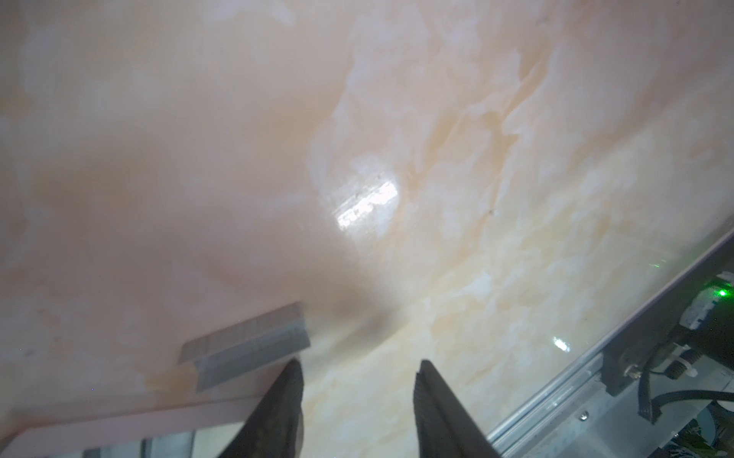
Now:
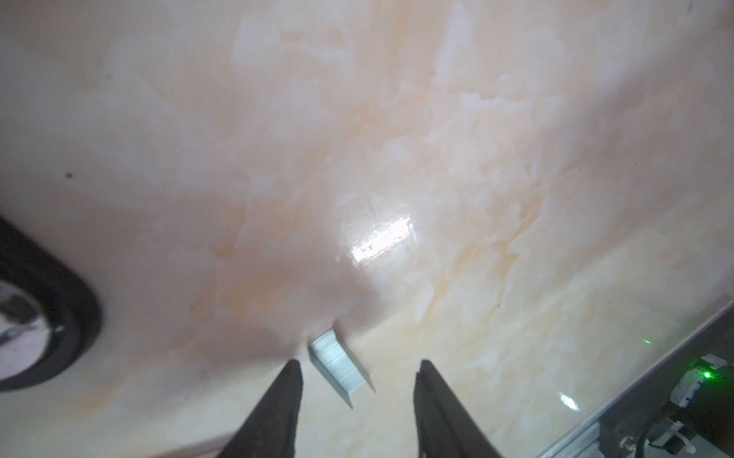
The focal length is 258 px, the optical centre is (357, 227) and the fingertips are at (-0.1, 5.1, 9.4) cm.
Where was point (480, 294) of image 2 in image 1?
[466, 194]
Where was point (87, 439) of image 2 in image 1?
out of view
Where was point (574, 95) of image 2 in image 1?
out of view
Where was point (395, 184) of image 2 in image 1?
out of view
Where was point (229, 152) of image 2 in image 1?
out of view
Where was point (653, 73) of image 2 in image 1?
out of view
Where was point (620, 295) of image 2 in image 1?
[640, 200]
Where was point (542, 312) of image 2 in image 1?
[546, 222]
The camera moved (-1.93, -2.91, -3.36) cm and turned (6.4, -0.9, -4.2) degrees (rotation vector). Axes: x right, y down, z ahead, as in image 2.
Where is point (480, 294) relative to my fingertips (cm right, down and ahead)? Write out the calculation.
In image 1: (466, 194)
Lens distortion: small, but non-square pixels can throw off triangulation
Depth ≈ 12.9 cm
Right of the camera ≈ 6.2 cm
Down from the camera ≈ 3.1 cm
Offset = (right, down, depth) − fingertips = (6.2, 3.1, 12.9) − (-0.1, 5.1, 9.4) = (6.3, -2.0, 3.5) cm
Would the fingertips close on that exact spot? no
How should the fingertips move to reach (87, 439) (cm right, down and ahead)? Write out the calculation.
In image 1: out of view, so can't triangulate
Depth ≈ 8.7 cm
Right of the camera ≈ -9.2 cm
Down from the camera ≈ 6.8 cm
Offset = (right, down, depth) − fingertips = (-9.2, 6.8, 8.7) − (-0.1, 5.1, 9.4) = (-9.1, 1.7, -0.7) cm
Would the fingertips close on that exact spot? no
